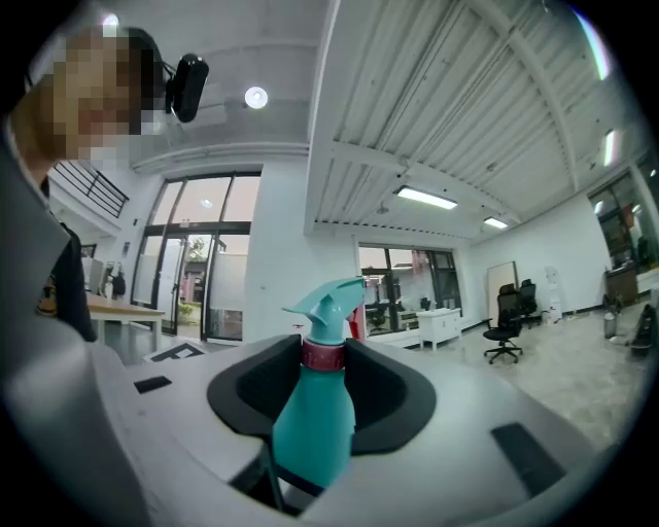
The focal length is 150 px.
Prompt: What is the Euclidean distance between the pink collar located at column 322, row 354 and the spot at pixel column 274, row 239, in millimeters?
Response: 3251 millimeters

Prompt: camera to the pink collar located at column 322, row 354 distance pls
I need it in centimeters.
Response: It's about 9.3 centimeters away.

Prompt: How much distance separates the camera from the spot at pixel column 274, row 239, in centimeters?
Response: The spot at pixel column 274, row 239 sits about 312.5 centimeters away.

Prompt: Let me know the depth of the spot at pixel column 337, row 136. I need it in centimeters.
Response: Roughly 155.3 centimeters from the viewpoint.

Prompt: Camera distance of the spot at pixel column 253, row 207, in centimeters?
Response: Approximately 339.3 centimeters.

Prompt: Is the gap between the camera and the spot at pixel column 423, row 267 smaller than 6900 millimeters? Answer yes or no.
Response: Yes.

